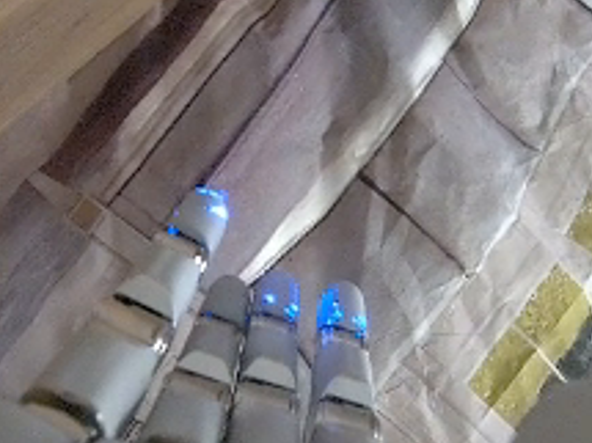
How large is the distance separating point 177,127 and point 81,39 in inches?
3.65

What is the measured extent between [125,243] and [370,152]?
250 mm

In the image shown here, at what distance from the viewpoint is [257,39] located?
23.43 inches

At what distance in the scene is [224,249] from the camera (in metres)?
0.546

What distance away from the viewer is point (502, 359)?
59.3cm

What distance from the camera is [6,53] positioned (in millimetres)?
433

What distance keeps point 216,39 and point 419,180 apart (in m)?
0.222

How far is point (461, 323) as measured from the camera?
598 millimetres

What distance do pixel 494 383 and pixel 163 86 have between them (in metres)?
0.401

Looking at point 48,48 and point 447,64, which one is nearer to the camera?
point 48,48

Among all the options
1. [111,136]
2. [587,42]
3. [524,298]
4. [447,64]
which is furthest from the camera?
[587,42]

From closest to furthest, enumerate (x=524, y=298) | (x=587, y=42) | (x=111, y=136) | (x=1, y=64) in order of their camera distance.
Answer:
(x=1, y=64)
(x=111, y=136)
(x=524, y=298)
(x=587, y=42)

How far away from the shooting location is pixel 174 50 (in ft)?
1.900

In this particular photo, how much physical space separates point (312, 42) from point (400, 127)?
0.112 meters

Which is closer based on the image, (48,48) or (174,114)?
(48,48)

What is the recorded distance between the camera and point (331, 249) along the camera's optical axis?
2.005ft

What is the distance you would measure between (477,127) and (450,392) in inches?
10.15

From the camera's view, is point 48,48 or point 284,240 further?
point 284,240

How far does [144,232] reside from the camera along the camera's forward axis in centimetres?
52.1

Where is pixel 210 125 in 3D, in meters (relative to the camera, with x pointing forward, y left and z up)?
(0.559, 0.072, 0.073)

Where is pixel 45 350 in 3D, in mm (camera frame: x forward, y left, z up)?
(489, 197, -97)

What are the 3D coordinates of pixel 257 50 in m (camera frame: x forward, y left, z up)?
(0.591, 0.033, 0.137)

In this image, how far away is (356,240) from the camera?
61.0 centimetres
